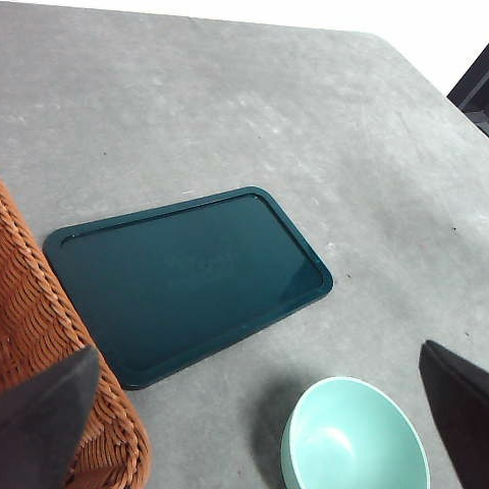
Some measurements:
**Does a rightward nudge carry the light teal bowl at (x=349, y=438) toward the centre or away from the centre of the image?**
away from the centre

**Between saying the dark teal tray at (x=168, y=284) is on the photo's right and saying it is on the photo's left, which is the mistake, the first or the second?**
the first

